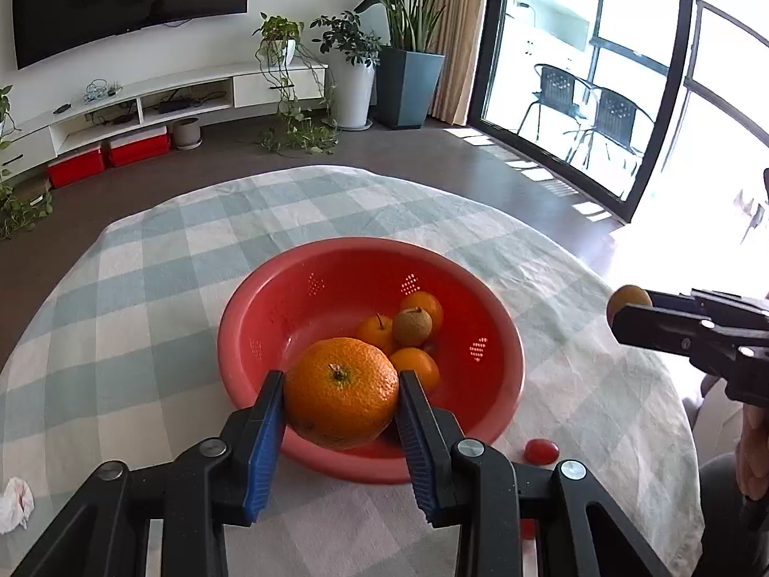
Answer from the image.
If the camera were pointing due south, would the large orange mandarin at (343,383) be east or west of the small red tomato at (542,452)?
(A) west
(B) east
=> B
Someone says the large orange mandarin at (343,383) is nearer to the camera than the small red tomato at (542,452). Are they right?
(A) yes
(B) no
=> A
With x growing to the right, is centre_x minus the small red tomato at (542,452)'s x greater than zero?
(A) yes
(B) no
=> B
